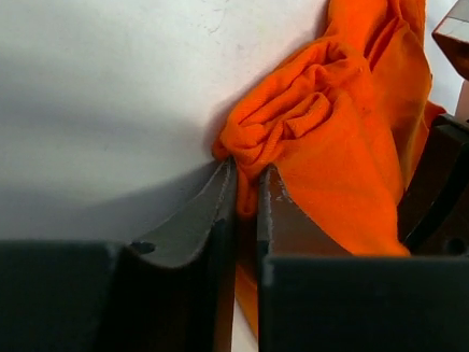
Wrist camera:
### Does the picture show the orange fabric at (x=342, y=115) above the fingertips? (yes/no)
Yes.

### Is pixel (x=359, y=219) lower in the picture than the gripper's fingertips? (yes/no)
Yes.

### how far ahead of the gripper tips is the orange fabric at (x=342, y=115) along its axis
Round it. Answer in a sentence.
Ignoring sideways offset, the orange fabric is ahead of the fingertips along the gripper's axis by 3 cm.

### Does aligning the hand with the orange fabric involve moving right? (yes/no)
Yes

